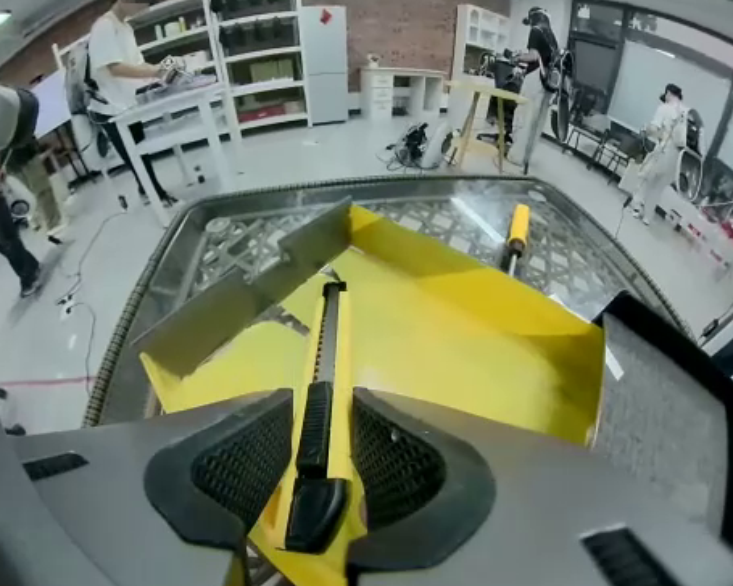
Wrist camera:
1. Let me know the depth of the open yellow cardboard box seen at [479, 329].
Estimated at 185 mm.
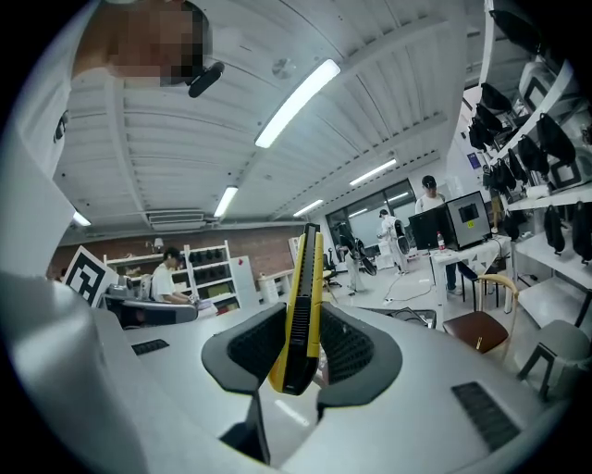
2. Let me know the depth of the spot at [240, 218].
Estimated at 4546 mm.
